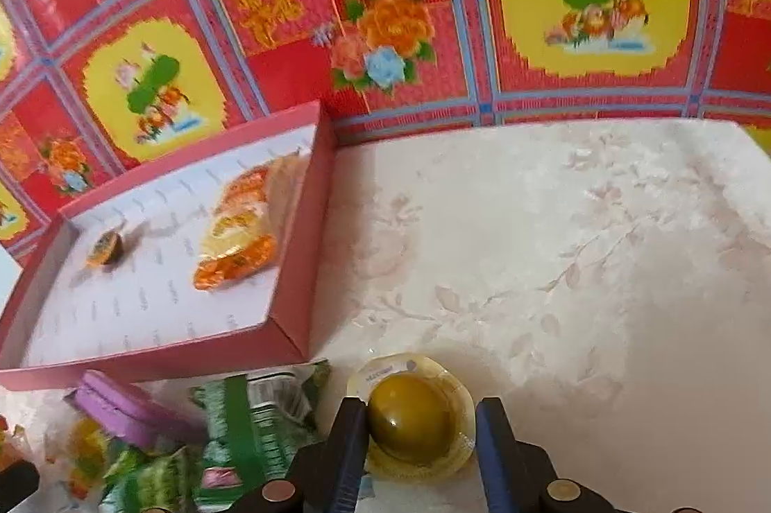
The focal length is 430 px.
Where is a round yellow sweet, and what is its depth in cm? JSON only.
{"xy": [409, 412], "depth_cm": 11.7}
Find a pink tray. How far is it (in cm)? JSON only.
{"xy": [136, 321], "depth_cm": 20.8}
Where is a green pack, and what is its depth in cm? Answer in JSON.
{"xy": [259, 415], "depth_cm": 11.9}
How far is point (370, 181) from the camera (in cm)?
23.8
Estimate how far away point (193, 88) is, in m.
0.23
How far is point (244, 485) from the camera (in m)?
0.11
